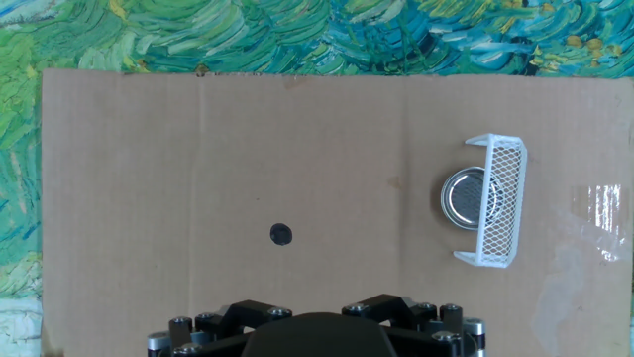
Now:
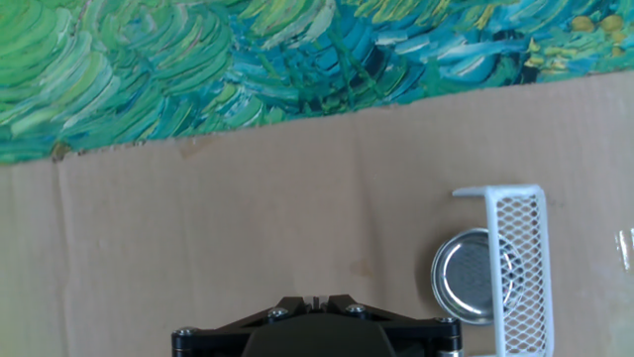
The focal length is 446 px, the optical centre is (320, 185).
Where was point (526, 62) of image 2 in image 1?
[530, 61]
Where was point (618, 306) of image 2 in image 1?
[563, 236]
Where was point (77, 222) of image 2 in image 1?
[207, 121]
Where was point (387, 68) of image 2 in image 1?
[434, 50]
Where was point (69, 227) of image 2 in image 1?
[201, 124]
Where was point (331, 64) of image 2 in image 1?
[396, 40]
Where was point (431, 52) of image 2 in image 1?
[466, 43]
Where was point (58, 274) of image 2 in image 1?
[190, 154]
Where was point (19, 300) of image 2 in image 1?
[159, 168]
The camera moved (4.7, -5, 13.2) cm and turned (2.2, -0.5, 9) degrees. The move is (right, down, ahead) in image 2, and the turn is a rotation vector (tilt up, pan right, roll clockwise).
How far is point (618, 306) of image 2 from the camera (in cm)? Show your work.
In image 1: (563, 236)
Lens distortion: small
Corrected for the turn = (563, 236) rotated by (-2.2, 0.5, -9) degrees = (575, 214)
Disparity in y = 214 - 306 = -92 px
Pixels from centre = 214 - 185 = 29 px
Depth = (focal length * move down - pixels from centre * move ahead) / disparity = (446 * (-5) - 29 * 13.2) / (-92) = (-2230 - 382.8) / (-92) = -2612.8 / (-92) = 28.4 cm
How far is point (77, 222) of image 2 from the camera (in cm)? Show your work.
In image 1: (207, 121)
Lens distortion: small
Corrected for the turn = (207, 121) rotated by (-2.2, 0.5, -9) degrees = (204, 156)
Disparity in x = 204 - 77 = 127 px
Pixels from centre = 204 - 320 = -116 px
Depth = (focal length * move right - pixels from centre * move ahead) / disparity = (446 * 4.7 - (-116) * 13.2) / 127 = (2096.2 - (-1531.2)) / 127 = 3627.4 / 127 = 28.6 cm
